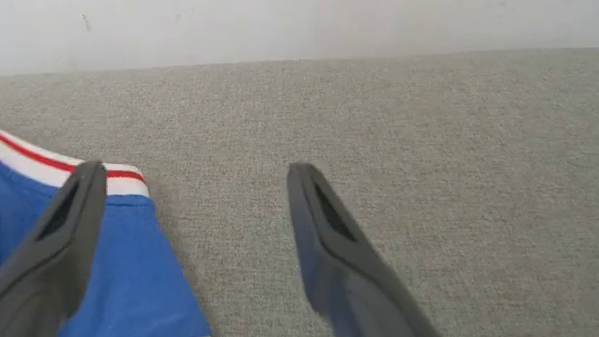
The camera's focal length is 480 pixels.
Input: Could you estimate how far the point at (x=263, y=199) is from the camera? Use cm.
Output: 26.2 cm.
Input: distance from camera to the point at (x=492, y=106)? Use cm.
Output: 33.9 cm.
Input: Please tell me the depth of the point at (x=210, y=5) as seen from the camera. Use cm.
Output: 47.8 cm.
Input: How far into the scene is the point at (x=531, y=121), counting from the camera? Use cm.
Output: 32.9 cm.
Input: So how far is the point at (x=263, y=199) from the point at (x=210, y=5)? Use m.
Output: 0.294 m.
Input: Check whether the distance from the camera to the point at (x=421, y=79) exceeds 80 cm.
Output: No.
